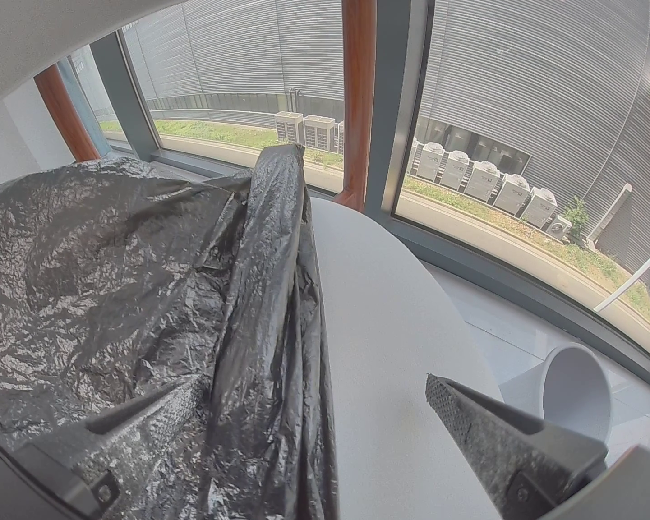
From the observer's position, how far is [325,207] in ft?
0.645

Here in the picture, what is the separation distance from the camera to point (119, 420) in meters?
0.042

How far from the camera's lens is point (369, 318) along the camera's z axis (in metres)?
0.131

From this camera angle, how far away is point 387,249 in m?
0.169

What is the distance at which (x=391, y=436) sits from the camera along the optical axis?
9.1 cm
